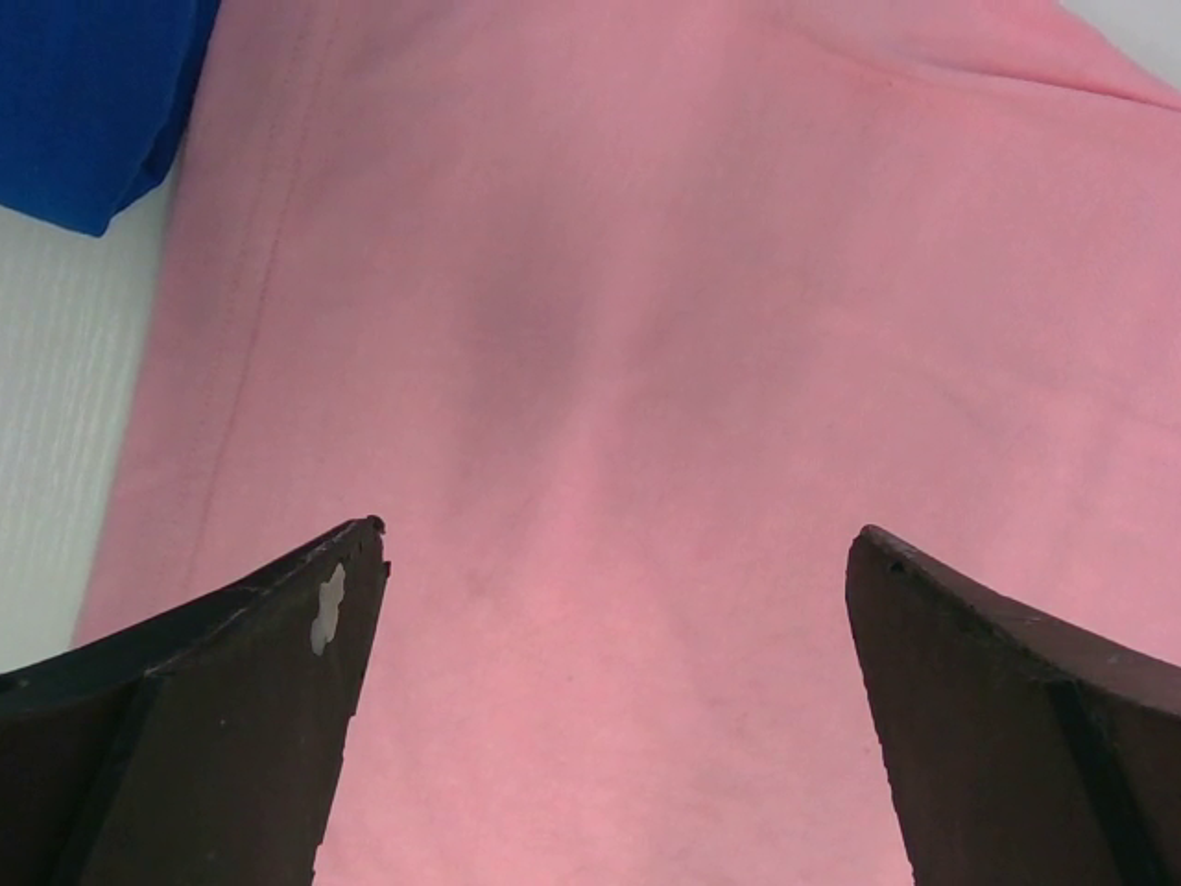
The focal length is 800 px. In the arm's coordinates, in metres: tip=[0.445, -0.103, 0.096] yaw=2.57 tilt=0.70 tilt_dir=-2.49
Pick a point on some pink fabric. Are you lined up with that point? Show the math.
Pink fabric: pixel (678, 285)
Where the gripper would land if it went straight down: (531, 456)
Offset right in the picture ≈ 0.041 m
Offset up in the picture ≈ 0.047 m
Picture right, in the arm's axes = (cos(yaw), sin(yaw)) = (cos(2.57), sin(2.57)) = (-0.841, 0.541)
Picture up, in the arm's axes = (-sin(yaw), cos(yaw)) = (-0.541, -0.841)
Move = offset right × picture right + offset up × picture up = 0.041 × (-0.841, 0.541) + 0.047 × (-0.541, -0.841) = (-0.060, -0.017) m
Target = tip + move = (0.445, -0.103) + (-0.060, -0.017) = (0.385, -0.120) m
Distance to move = √((-0.060)² + (-0.017)²) = 0.062 m
Lined up (within 0.02 m)? 0.062 ≥ 0.02, so no
